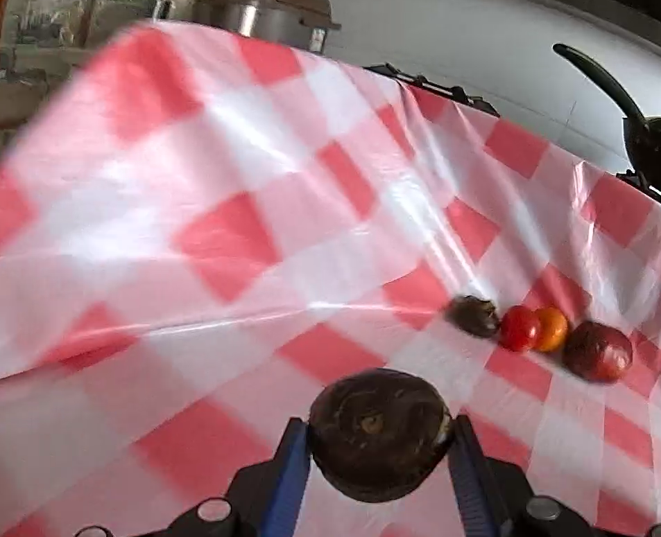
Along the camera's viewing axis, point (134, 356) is 22.6 cm out.
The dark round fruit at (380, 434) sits 10.7 cm from the camera.
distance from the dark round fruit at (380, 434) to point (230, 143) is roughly 19.2 cm
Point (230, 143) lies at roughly 24.0 cm from the camera.
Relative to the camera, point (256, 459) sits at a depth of 19.0 cm.
